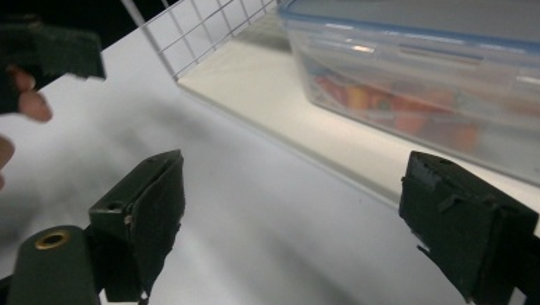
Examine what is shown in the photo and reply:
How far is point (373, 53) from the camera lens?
0.154 meters

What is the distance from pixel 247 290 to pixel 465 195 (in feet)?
0.394

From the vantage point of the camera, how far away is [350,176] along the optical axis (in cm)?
17.9

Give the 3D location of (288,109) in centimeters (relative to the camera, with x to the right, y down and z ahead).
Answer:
(1.4, -3.2, 22.4)

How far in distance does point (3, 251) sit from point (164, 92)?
0.621ft

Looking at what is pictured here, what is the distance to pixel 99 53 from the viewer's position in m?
0.159

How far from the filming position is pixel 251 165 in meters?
0.213

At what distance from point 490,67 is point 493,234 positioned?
0.091 metres

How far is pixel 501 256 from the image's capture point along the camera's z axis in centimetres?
6.2

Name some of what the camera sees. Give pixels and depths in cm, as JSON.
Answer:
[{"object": "box wall", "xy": [440, 78], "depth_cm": 14.0}]

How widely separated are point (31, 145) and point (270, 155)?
0.277 metres

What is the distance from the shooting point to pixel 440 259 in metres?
0.077

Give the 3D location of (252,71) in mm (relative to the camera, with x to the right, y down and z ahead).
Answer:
(-16, -72, 271)

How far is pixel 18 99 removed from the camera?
0.182 m

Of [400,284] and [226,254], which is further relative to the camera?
[226,254]

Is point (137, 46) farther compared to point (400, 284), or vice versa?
point (137, 46)

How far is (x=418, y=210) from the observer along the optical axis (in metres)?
0.083

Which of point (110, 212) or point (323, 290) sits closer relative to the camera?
point (110, 212)
